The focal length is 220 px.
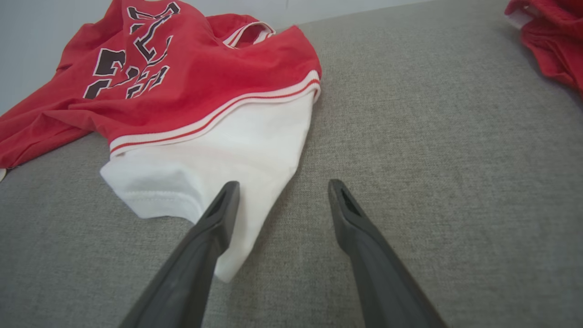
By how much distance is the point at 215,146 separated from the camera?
0.15 meters

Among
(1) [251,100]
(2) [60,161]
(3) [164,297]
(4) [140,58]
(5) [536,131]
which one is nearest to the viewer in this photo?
(3) [164,297]

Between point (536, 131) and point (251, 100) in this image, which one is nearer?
point (536, 131)

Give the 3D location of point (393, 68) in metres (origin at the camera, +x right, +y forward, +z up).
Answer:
(0.077, 0.167, 0.086)

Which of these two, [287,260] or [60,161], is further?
[60,161]

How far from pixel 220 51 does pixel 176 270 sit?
15.9 centimetres

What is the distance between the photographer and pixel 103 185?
0.533 feet

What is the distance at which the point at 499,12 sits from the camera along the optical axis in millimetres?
187

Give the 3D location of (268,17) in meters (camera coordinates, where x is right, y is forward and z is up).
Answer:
(-0.046, 0.445, 0.331)

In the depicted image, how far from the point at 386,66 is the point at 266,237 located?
6.15 inches

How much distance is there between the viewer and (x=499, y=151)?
110mm

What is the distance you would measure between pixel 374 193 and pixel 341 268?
41mm

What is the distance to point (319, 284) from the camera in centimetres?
9.4

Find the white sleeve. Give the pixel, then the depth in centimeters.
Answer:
(219, 154), 13.9 centimeters

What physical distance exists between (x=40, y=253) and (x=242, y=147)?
0.15 m

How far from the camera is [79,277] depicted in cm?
12.3

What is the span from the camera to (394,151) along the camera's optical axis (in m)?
0.12

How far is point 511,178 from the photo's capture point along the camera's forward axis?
0.334 ft
